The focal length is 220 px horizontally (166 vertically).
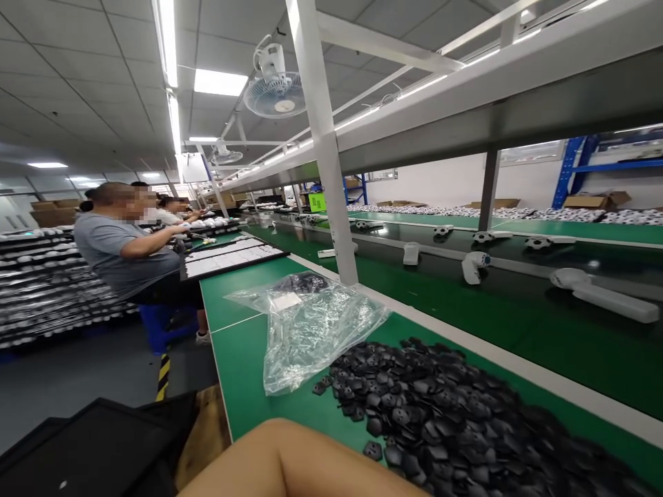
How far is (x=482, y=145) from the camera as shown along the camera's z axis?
863 mm

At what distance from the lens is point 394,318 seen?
0.439 m

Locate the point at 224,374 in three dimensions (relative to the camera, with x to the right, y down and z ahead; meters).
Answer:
(-0.175, 0.273, 0.355)

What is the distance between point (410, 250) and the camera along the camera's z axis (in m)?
0.775

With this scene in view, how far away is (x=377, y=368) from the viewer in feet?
1.068

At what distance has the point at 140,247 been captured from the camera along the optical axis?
0.980 m

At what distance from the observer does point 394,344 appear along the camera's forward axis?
0.381m

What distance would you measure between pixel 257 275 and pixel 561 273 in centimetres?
84.7

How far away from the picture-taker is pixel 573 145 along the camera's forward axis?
1910mm

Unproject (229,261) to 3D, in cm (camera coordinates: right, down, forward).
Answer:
(-43.6, 7.3, 91.8)

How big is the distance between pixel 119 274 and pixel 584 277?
1794 millimetres

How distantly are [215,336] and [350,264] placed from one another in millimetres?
379

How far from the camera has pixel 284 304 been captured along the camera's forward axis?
0.524 m

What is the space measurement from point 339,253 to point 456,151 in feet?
2.714

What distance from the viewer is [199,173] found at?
1815mm

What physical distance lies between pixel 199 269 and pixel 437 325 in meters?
0.897

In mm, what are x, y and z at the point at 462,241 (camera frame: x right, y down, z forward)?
(620, -44, 1031)

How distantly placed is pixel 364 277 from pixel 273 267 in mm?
378
